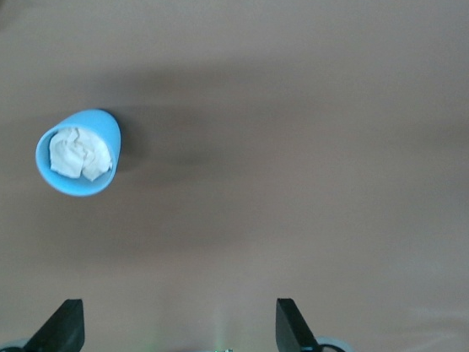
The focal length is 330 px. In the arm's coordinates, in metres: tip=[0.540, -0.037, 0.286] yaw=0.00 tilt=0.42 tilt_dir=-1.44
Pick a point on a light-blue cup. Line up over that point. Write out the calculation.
Light-blue cup: pixel (99, 121)
Going straight down, the gripper lands at: (178, 120)
Offset right in the picture ≈ -0.087 m
Offset up in the picture ≈ 0.021 m
Picture right, in the arm's axes = (cos(yaw), sin(yaw)) = (cos(0.00), sin(0.00)) = (1.000, 0.000)
Picture up, in the arm's axes = (-sin(yaw), cos(yaw)) = (0.000, 1.000)
Move = offset right × picture right + offset up × picture up = -0.087 × (1.000, 0.000) + 0.021 × (0.000, 1.000) = (-0.087, 0.021) m
New position = tip + move = (0.540, -0.037) + (-0.087, 0.021) = (0.453, -0.016) m
Length of the move = √((-0.087)² + 0.021²) = 0.089 m
Lined up to begin with (within 0.02 m)? 0.089 ≥ 0.02, so no
